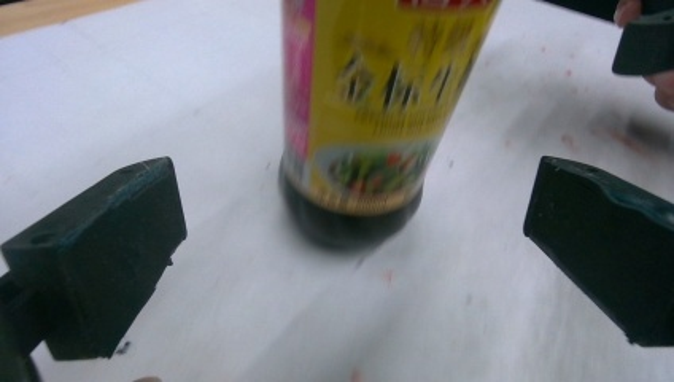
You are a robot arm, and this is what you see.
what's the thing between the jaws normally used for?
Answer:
Holding and pouring a liquid
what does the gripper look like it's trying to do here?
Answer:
It looks like it's lining up its open jaws to grasp the bottle with the yellow label.
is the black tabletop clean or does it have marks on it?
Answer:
The tabletop is white, not black, and it has some small reddish marks on it.
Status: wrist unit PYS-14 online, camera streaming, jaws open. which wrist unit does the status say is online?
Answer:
The status says wrist unit PYS-14 is online.
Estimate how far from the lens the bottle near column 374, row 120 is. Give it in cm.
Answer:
I'd say 10.6 cm.
